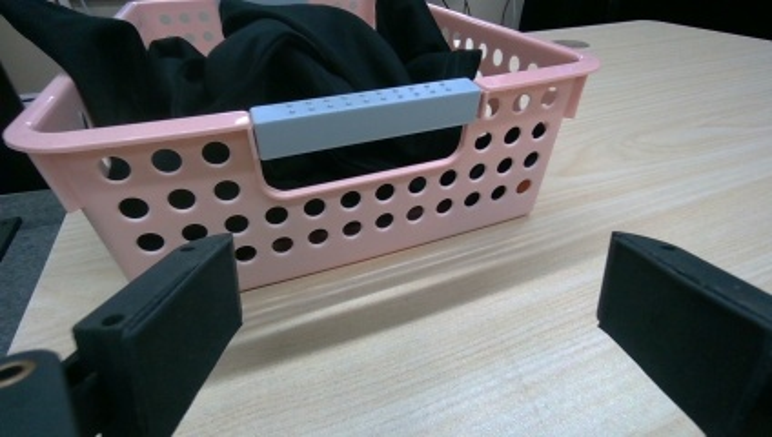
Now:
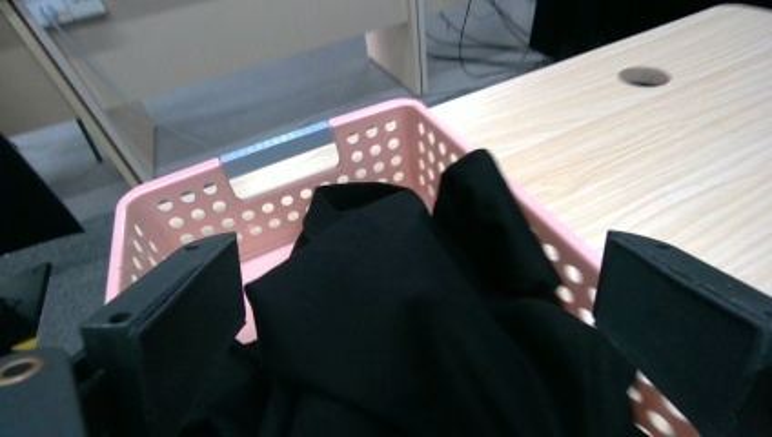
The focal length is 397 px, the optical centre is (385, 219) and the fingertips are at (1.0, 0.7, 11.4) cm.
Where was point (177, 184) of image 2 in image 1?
[178, 5]
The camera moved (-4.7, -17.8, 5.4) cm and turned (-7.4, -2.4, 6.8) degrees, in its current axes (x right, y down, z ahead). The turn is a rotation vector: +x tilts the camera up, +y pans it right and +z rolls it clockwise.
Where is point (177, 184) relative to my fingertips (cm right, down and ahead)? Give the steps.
Same point in image 1: (178, 5)
Lens distortion: small
Without the rotation = (178, 5) rotated by (7.4, 2.4, -6.8) degrees = (156, -33)
Shift in y = -33 - 184 = -217 px
Pixels from centre = -33 - 219 = -252 px
Depth = (focal length * move down - pixels from centre * move ahead) / shift = (397 * (-17.8) - (-252) * 5.4) / (-217) = (-7066.6 - (-1360.8)) / (-217) = -5705.8 / (-217) = 26.3 cm
Right of the camera = (x - centre x) * depth / focal length = (177 - 385) * 26.3 / 397 = -13.8 cm
Down from the camera = (y - centre y) * depth / focal length = (184 - 219) * 26.3 / 397 = -2.3 cm
Offset = (right, down, depth) - fingertips = (-13.8, -2.3, 26.3) - (1.0, 0.7, 11.4) = (-14.8, -3.0, 14.9) cm
Between the fingers? no
